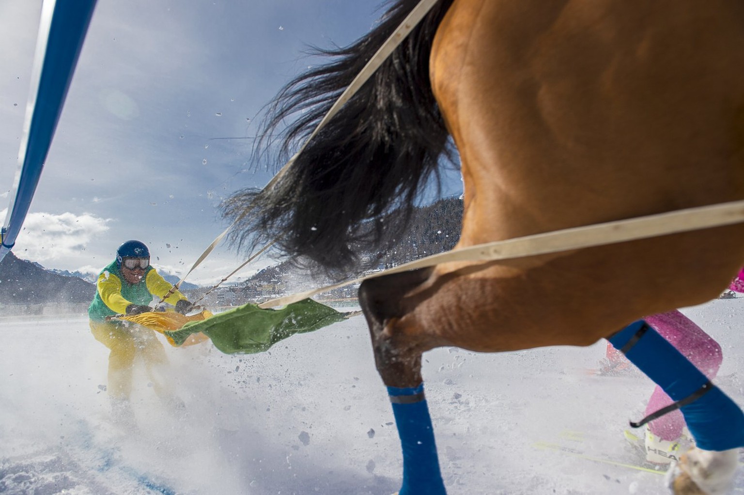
<question>Looking at this picture, how long is the yellow and green ski jacket?
1: 0.7 m
2: 0.3 m
3: 1.1 m
4: 0.5 m</question>
<answer>1: 0.7 m</answer>
<question>Not the length, the width: how wide is the yellow and green ski jacket?
1: 4.4 m
2: 2.1 m
3: 1.0 m
4: 0.5 m</question>
<answer>4: 0.5 m</answer>
<question>What's the range from the camera to the yellow and green ski jacket?
1: 2.4 m
2: 4.7 m</question>
<answer>2: 4.7 m</answer>
<question>Depth to the skier at [126, 335], please.
1: 4.2 m
2: 34.1 m
3: 16.9 m
4: 8.4 m</question>
<answer>1: 4.2 m</answer>
